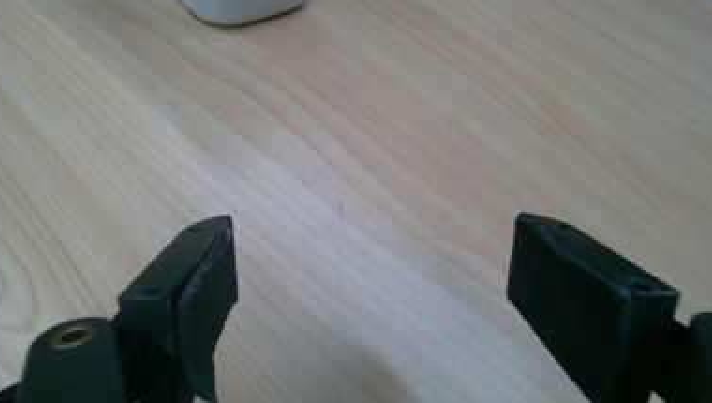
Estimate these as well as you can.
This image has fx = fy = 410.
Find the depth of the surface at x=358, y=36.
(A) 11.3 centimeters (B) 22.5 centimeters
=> B
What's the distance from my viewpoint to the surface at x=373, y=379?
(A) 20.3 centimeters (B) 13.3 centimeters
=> B
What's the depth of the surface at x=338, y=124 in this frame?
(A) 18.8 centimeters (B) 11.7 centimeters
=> A
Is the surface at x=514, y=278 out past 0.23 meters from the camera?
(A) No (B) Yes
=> A
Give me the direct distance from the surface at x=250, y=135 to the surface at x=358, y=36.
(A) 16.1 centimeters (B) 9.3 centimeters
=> B
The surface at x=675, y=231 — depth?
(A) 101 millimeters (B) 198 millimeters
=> B
